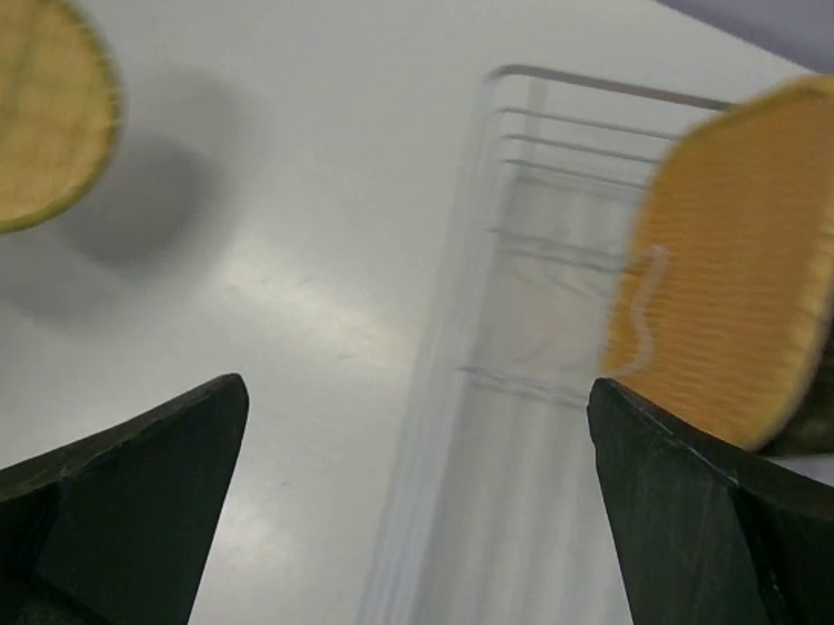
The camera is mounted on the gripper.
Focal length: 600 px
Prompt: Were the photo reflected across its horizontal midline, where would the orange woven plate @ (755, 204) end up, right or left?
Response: Right

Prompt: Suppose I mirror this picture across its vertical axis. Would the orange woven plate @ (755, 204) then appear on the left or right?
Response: Left

